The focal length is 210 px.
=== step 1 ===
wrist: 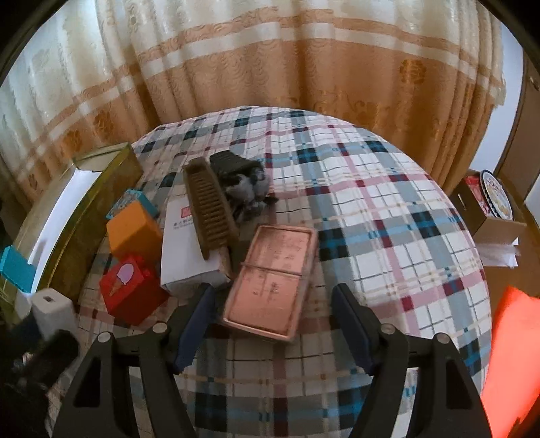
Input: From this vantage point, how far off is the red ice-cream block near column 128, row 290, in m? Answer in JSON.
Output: {"estimate_m": 0.105}
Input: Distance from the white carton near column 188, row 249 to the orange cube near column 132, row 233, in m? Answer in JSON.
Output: {"estimate_m": 0.047}
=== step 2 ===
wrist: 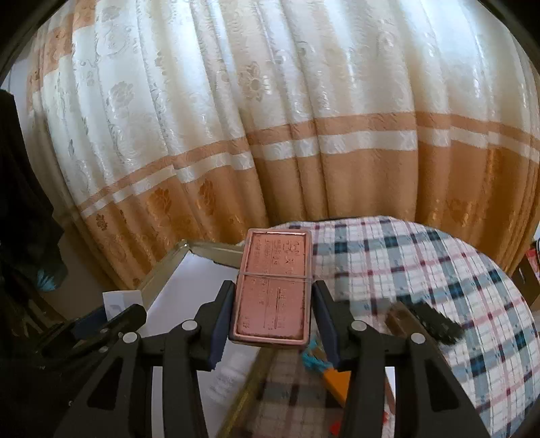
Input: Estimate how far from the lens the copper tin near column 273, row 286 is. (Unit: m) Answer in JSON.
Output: {"estimate_m": 0.111}
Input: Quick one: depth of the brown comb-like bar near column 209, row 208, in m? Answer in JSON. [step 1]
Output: {"estimate_m": 0.126}
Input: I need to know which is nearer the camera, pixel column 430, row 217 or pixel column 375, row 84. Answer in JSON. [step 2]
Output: {"estimate": "pixel column 375, row 84"}
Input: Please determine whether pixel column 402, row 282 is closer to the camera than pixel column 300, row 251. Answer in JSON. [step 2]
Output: {"estimate": false}
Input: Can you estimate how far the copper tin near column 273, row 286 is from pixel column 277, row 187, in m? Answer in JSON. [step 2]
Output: {"estimate_m": 0.340}
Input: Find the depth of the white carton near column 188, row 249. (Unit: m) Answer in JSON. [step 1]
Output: {"estimate_m": 0.124}
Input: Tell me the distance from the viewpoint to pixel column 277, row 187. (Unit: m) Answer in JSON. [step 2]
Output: {"estimate_m": 0.427}
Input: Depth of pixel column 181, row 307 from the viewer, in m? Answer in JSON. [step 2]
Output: {"estimate_m": 0.259}
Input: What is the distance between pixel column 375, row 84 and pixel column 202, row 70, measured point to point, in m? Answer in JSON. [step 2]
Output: {"estimate_m": 0.360}
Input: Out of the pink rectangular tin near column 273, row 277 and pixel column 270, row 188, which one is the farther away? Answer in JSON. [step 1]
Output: {"estimate": "pixel column 270, row 188"}
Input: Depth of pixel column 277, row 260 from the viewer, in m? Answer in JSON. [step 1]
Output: {"estimate_m": 0.122}
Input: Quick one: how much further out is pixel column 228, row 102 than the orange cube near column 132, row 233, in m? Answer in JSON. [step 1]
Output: {"estimate_m": 0.220}
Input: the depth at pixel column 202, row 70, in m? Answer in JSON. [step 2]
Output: {"estimate_m": 0.340}
